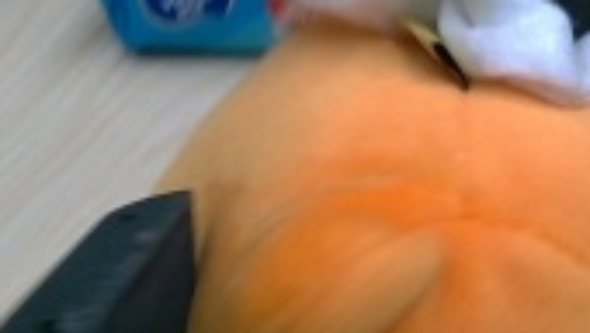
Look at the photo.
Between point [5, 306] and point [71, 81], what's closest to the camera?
The closer one is point [5, 306].

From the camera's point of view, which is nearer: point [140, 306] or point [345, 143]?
Point [140, 306] is in front.

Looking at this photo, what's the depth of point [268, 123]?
Close to 91 mm.

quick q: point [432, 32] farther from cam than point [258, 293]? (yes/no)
Yes.

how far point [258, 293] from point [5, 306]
Around 170 mm, point to point.

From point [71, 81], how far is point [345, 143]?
Approximately 235 mm.

